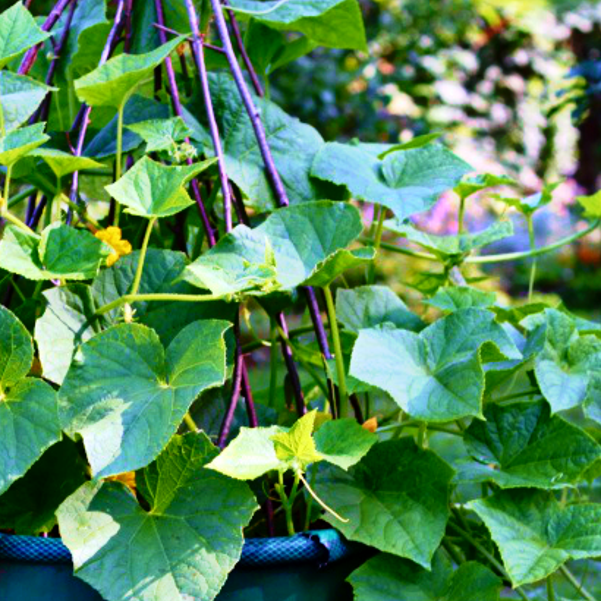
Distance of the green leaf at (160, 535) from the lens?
Approximately 2.13 meters.
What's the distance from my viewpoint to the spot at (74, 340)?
Approximately 2.19 meters.
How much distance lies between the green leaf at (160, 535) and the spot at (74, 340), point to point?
Approximately 0.22 meters.
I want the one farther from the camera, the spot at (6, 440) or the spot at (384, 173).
The spot at (384, 173).
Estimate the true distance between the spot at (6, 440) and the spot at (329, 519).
Approximately 0.34 meters.
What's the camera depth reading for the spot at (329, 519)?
Approximately 2.19 meters.
